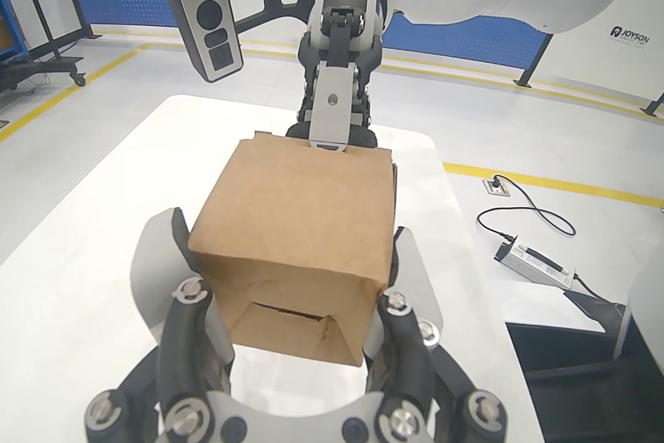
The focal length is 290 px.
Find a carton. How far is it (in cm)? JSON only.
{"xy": [297, 222], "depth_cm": 10.9}
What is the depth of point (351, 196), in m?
0.122
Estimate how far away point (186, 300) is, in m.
0.083
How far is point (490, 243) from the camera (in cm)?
124.7
